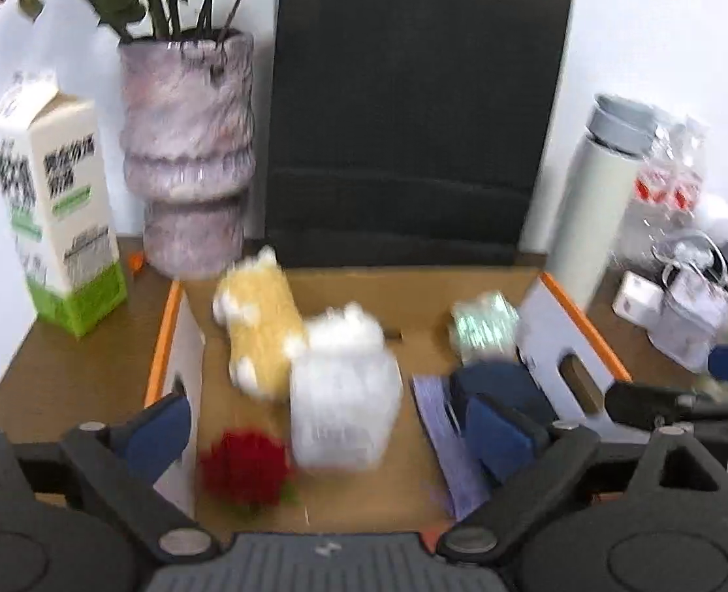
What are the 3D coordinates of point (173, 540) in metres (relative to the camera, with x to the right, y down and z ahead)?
(-0.026, 0.034, 0.058)

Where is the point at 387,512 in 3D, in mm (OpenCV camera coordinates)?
(17, 141, 296)

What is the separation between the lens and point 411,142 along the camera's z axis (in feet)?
1.355

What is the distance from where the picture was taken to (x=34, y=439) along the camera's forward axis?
29.4cm

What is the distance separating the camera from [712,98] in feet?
1.625

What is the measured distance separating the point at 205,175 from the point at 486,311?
0.268 metres

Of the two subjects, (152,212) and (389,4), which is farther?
(152,212)

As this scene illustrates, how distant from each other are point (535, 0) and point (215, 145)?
30.3 cm

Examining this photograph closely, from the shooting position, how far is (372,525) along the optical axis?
0.941ft

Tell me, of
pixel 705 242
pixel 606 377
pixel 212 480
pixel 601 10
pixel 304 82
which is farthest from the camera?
pixel 705 242

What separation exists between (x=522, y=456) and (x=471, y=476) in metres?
0.231

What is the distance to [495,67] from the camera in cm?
37.4

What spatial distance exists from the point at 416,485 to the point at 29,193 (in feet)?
1.166

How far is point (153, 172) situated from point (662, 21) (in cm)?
59.3

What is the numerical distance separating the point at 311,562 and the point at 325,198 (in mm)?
403

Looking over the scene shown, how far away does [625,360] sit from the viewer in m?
0.449

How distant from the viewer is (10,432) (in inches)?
11.52

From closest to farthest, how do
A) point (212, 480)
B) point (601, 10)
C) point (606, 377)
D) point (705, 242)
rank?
point (212, 480)
point (606, 377)
point (601, 10)
point (705, 242)

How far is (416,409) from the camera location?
1.219 feet

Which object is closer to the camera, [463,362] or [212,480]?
[212,480]

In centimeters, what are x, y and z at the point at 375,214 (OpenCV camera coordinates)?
(1.1, -7.6, 45.1)

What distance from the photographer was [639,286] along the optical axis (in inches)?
20.23
